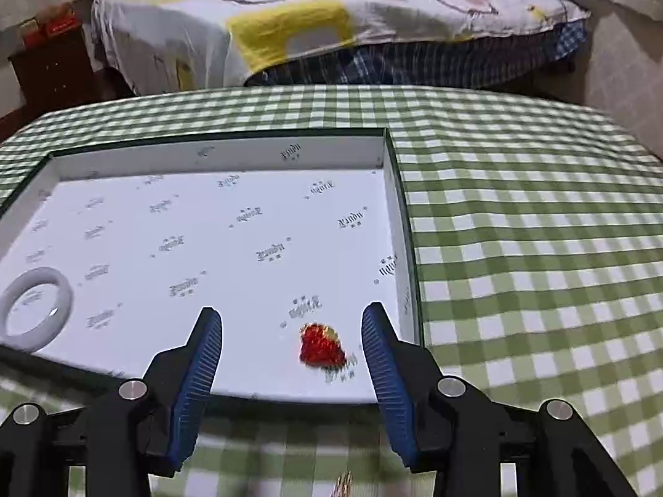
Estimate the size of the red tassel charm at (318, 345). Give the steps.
True size ≈ 2.0 cm
Edge pixels: (301, 345), (341, 347)
Size in pixels = √((341 - 301)² + (347 - 345)²) = 40 px
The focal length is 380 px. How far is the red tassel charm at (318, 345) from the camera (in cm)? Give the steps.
Depth = focal length · true size / size in pixels = 380 · 2.0 / 40 = 19.0 cm
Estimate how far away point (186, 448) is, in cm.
6.6
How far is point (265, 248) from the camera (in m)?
0.24
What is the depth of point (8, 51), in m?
1.68
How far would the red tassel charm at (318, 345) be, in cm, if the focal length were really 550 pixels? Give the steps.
Depth = focal length · true size / size in pixels = 550 · 2.0 / 40 = 27.5 cm
